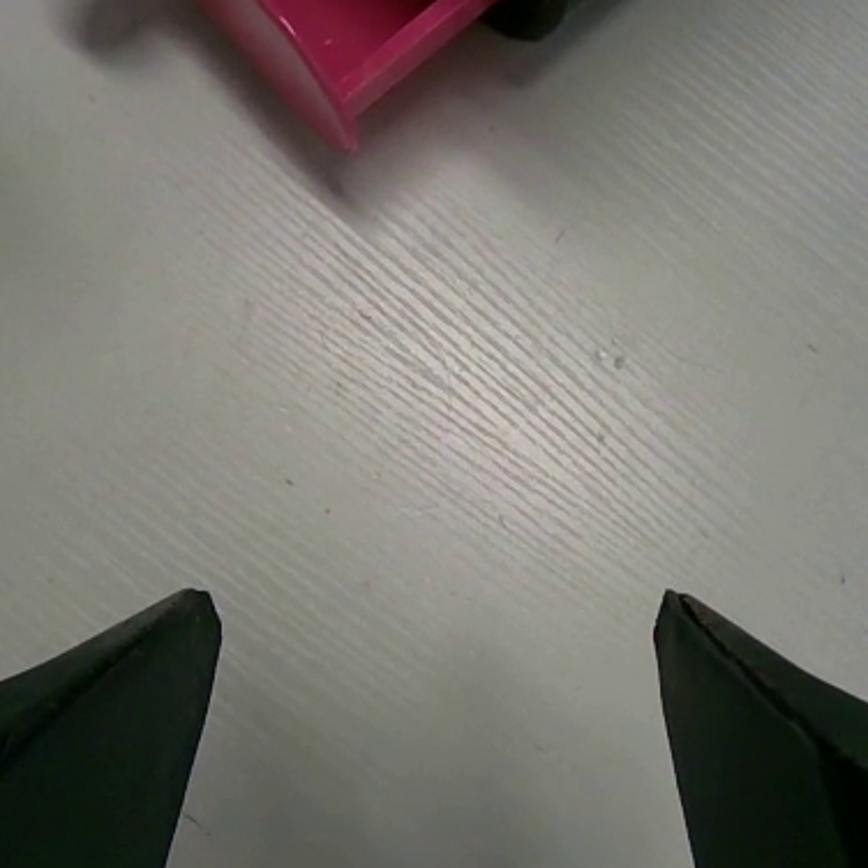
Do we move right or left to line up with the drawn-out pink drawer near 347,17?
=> left
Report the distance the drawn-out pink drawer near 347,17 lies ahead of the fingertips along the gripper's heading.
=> 189 mm
